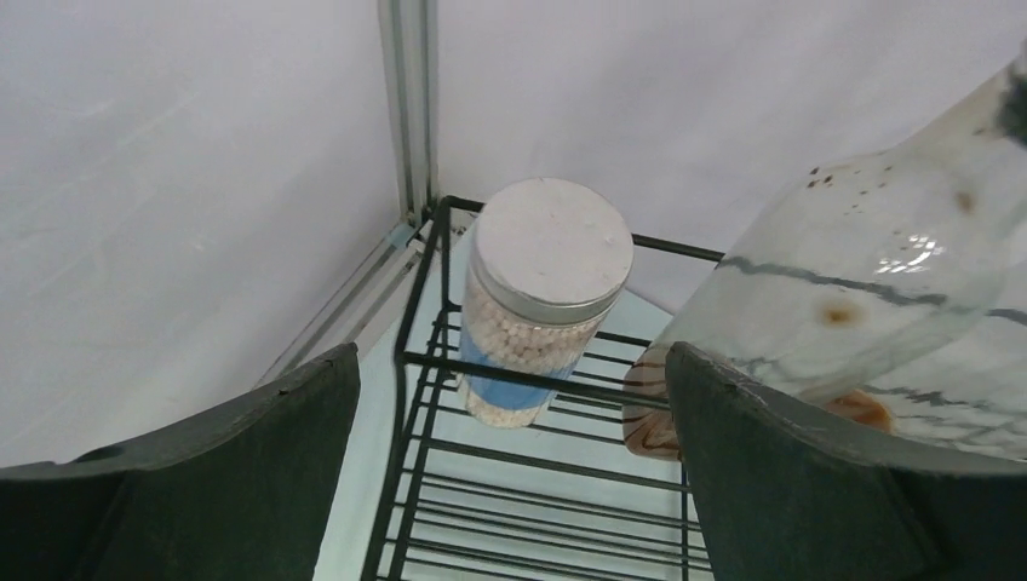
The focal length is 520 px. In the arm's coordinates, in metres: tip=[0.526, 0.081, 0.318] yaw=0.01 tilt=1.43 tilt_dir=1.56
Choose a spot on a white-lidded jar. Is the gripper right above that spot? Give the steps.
White-lidded jar: at (550, 239)
Spot straight below the gripper: (466, 518)
Error right in the image ≈ 0.014 m
Error up in the image ≈ 0.050 m
Image right, in the arm's axes = (cos(yaw), sin(yaw)) = (cos(0.01), sin(0.01)) = (1.000, 0.010)
Image up, in the arm's axes = (-sin(yaw), cos(yaw)) = (-0.010, 1.000)
Move = error right * image right + error up * image up = 0.014 * (1.000, 0.010) + 0.050 * (-0.010, 1.000) = (0.013, 0.050) m
New position = tip + move = (0.526, 0.081) + (0.013, 0.050) = (0.539, 0.131) m
Length of the move = sqrt(0.013^2 + 0.050^2) = 0.052 m
Lined up (within 0.02 m)? 0.052 >= 0.02, so no
